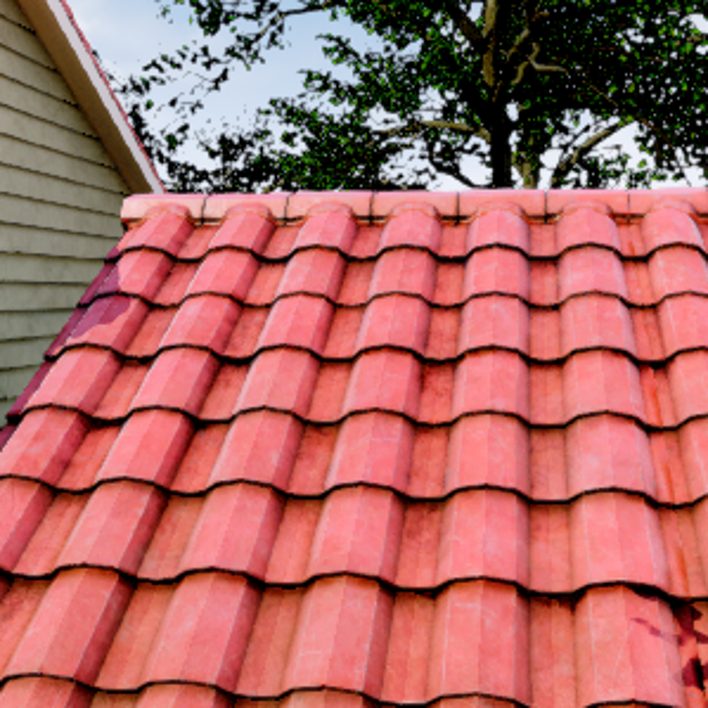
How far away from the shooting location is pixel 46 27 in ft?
23.2

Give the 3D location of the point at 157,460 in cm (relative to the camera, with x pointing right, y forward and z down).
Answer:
(-88, 377, 48)

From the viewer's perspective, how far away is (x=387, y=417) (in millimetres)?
3709

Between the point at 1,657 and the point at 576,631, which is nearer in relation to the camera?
the point at 576,631

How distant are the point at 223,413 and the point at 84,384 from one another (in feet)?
2.55

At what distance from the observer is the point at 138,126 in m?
42.9

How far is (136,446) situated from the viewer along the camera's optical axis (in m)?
3.82

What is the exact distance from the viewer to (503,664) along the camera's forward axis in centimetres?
284

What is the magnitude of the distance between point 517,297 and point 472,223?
31.7 inches

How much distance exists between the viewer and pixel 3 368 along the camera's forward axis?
6.97 m

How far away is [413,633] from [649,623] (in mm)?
916

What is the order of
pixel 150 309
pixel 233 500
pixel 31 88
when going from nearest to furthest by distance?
1. pixel 233 500
2. pixel 150 309
3. pixel 31 88

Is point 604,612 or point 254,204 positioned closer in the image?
point 604,612

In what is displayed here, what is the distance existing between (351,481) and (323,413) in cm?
52

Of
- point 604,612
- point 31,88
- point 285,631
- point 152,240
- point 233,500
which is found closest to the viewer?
point 604,612

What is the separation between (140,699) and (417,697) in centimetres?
104

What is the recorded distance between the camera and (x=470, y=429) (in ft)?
11.7

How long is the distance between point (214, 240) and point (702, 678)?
3.60 m

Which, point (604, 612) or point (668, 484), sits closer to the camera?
point (604, 612)

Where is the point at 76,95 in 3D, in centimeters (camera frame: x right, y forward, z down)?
(-266, 773, -257)

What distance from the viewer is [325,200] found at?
5009 millimetres

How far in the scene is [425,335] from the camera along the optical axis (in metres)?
4.10

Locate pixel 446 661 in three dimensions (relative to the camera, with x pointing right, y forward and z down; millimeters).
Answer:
(365, 2892, 1133)
